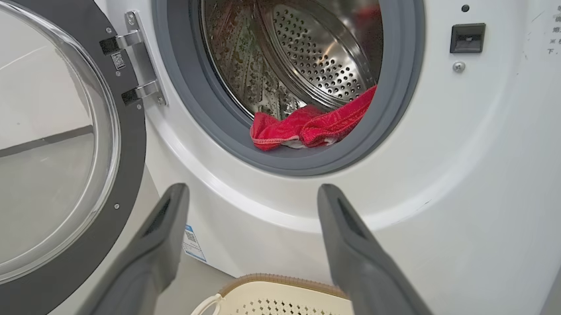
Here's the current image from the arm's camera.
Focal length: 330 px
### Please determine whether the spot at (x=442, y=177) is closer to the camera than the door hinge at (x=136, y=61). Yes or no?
Yes

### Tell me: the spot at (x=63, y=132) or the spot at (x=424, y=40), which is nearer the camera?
The spot at (x=424, y=40)

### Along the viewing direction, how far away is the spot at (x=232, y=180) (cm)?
52.0 cm

